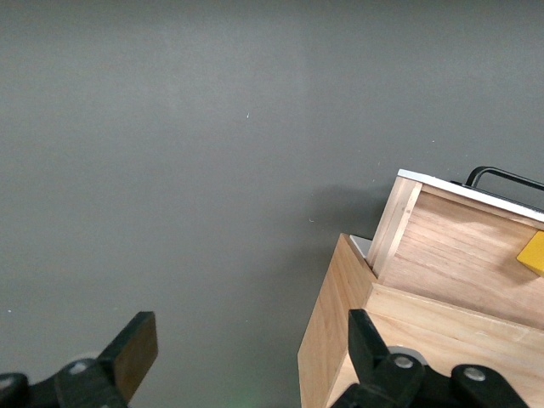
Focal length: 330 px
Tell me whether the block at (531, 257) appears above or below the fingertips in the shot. above
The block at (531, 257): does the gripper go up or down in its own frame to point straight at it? down
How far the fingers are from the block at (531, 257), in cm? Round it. approx. 44 cm
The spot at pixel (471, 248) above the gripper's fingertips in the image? yes
